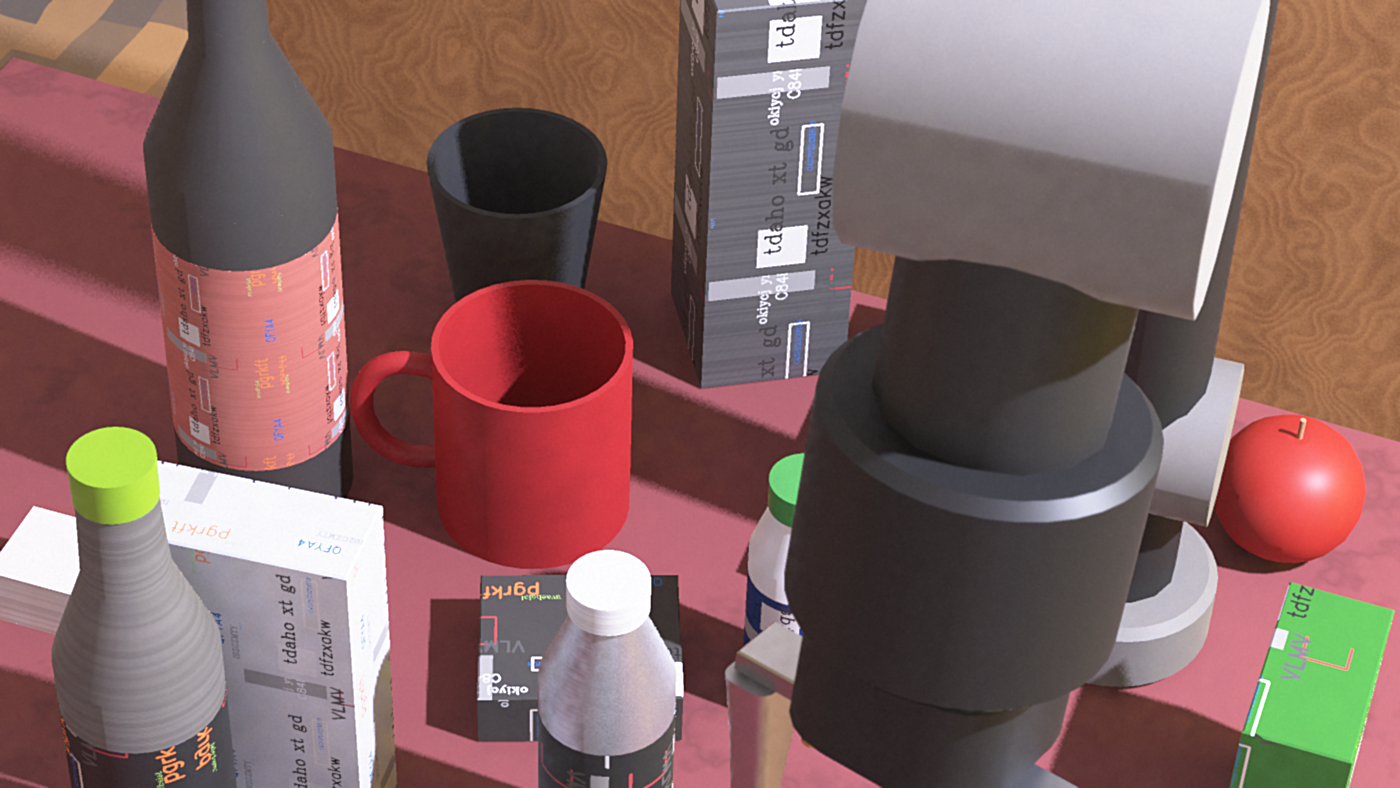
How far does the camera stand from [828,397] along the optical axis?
0.653m

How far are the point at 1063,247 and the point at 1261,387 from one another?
1211 mm

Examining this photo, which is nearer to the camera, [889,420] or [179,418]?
[889,420]

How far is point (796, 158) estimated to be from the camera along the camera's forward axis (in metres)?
1.350

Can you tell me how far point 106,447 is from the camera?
3.452ft

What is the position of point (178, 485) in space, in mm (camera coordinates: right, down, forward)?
(-191, 34, 1142)

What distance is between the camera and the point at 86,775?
3.680 ft

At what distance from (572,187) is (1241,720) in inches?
15.68

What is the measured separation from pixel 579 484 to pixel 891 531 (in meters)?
0.681

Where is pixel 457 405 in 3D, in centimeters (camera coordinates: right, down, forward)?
(-10.1, 0.5, 129.3)

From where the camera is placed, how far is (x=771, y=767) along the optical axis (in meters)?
0.742

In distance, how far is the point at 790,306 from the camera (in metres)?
1.406

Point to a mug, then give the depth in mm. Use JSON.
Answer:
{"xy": [521, 456], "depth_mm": 1295}

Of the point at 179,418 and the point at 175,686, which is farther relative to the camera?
the point at 179,418

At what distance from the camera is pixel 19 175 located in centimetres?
153.1

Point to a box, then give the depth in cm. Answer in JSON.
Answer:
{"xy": [1312, 692], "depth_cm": 116.5}

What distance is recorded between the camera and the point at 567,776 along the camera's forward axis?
3.768 ft

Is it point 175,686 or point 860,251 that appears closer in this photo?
point 175,686

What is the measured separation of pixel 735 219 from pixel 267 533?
0.322m
